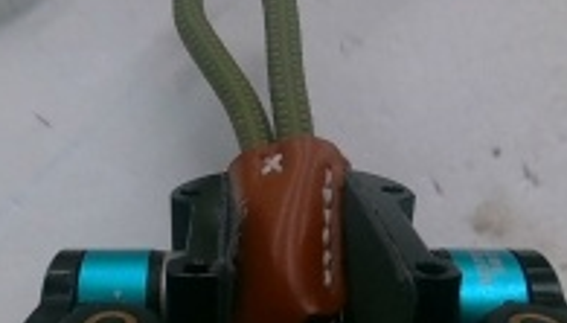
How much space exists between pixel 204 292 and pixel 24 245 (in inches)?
3.12

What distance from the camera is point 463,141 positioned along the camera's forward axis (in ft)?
0.503

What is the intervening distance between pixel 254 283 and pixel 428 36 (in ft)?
0.340

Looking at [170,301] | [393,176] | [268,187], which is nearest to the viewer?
[170,301]

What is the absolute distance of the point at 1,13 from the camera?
0.586 feet

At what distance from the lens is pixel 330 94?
0.162 metres

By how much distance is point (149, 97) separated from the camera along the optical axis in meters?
0.163

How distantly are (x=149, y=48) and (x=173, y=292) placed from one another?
11.0cm

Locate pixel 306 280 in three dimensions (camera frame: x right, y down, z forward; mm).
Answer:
(3, 18, 93)

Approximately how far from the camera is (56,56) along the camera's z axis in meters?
0.172

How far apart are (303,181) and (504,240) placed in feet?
0.190

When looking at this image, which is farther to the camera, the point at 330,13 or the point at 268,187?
the point at 330,13

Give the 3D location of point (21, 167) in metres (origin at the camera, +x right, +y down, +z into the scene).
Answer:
(-0.064, 0.001, 0.150)

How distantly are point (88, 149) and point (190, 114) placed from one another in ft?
0.088

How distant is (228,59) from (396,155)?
4.6cm

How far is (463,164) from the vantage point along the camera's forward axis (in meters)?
0.149

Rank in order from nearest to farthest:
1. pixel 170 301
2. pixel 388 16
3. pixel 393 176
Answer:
pixel 170 301 < pixel 393 176 < pixel 388 16

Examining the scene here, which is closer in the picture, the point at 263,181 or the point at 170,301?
the point at 170,301

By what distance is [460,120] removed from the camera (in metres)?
0.157

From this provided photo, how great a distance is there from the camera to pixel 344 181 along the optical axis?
4.14 inches

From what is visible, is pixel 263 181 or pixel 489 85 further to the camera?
pixel 489 85

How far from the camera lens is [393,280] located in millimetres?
78

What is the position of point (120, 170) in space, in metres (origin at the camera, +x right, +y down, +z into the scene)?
(-0.039, 0.002, 0.150)
